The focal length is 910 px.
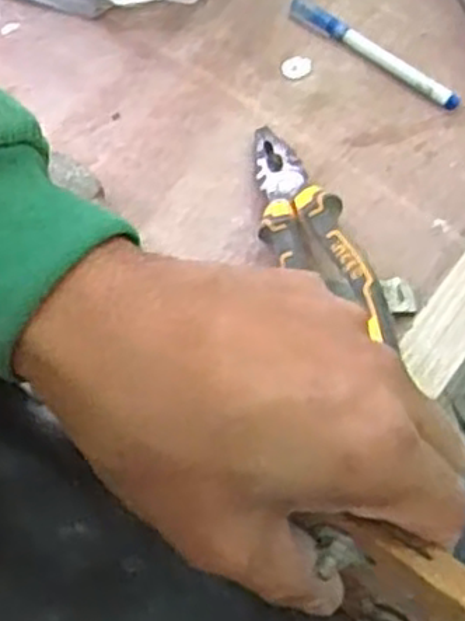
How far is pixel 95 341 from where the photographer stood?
0.822ft

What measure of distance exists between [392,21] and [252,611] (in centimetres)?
45.7

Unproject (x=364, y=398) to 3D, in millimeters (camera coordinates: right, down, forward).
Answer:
(38, 25, 265)

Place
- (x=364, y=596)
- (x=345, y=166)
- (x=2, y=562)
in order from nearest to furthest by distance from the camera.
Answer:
(x=364, y=596) < (x=2, y=562) < (x=345, y=166)

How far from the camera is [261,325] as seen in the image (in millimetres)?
267

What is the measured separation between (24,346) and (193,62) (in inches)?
16.95

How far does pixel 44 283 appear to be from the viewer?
245mm

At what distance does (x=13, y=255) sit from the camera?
250 mm

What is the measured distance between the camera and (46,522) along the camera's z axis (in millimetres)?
368

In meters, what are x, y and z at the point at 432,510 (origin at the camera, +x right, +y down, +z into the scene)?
(0.059, 0.058, 0.279)

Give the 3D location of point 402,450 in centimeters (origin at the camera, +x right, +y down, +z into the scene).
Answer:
(4.8, 3.9, 26.4)

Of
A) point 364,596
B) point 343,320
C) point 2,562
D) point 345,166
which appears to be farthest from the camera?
point 345,166

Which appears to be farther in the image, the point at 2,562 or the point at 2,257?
the point at 2,562

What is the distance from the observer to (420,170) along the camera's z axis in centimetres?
61.7

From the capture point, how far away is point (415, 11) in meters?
0.665

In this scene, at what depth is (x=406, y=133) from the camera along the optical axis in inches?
24.66

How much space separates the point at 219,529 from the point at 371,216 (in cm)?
36.3

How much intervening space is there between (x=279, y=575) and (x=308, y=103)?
40.6cm

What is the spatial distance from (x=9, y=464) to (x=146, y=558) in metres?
0.066

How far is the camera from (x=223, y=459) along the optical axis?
0.257m

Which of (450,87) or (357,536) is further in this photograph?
(450,87)

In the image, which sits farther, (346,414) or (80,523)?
(80,523)

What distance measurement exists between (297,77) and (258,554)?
0.426 m
